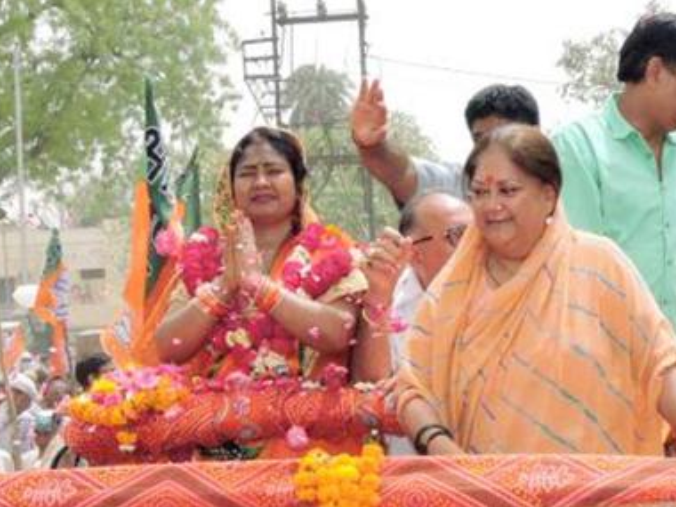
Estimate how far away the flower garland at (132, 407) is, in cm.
455.5
